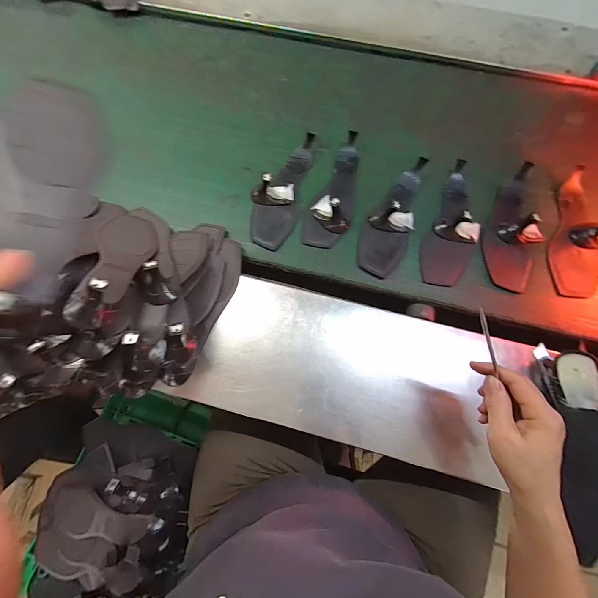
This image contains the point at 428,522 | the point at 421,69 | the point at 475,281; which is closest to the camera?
the point at 428,522

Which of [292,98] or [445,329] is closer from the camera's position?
[445,329]

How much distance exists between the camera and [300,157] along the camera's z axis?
55.8 centimetres

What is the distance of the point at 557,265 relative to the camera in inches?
18.96

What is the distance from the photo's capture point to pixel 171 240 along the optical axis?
47.2cm

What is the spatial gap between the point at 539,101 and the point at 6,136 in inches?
35.34

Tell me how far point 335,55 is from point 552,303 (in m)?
0.672

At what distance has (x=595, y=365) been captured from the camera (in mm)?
368

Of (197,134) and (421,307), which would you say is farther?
(197,134)

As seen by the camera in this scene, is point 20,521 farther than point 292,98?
Yes

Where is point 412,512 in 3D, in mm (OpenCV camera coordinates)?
(161, 305, 418)

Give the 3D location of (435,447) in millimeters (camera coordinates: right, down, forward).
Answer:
(188, 204, 404)

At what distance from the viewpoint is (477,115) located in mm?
590

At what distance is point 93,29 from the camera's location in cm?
67.7

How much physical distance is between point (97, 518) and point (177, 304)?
38.5 centimetres

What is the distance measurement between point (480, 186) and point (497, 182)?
27mm

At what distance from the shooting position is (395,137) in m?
0.584

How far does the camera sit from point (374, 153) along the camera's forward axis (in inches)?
22.60

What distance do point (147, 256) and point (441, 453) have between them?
19.57 inches

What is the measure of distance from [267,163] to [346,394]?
0.441 m

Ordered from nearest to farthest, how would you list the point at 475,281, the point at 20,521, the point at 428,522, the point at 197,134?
the point at 428,522 < the point at 475,281 < the point at 197,134 < the point at 20,521

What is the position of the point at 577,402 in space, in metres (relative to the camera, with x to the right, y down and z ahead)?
(0.371, 0.138, 0.391)

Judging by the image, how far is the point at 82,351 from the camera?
35.0 cm
